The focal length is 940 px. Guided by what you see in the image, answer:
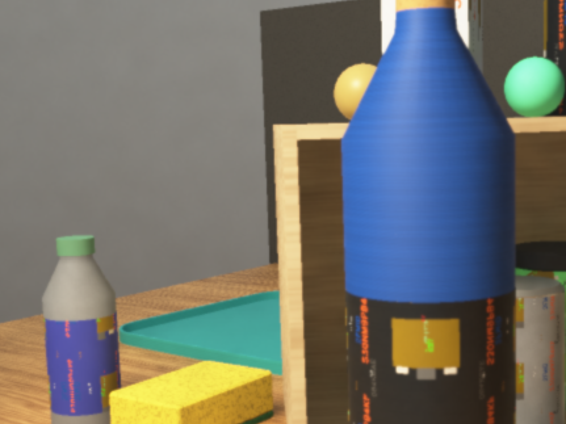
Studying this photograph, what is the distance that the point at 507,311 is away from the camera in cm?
46.1

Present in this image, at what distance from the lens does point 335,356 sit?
0.84 metres

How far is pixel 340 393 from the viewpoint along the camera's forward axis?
2.651 feet

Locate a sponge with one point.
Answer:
(191, 407)

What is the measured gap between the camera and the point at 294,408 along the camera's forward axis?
596mm

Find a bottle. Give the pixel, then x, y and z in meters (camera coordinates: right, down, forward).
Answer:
[80,340], at (-0.160, 0.102, 0.748)

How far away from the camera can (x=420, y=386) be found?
1.473ft

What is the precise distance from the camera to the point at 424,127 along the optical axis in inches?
17.30

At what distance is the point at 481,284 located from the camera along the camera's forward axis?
1.467 ft

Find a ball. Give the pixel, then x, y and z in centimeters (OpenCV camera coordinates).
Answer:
(535, 87), at (16.4, -8.1, 61.2)
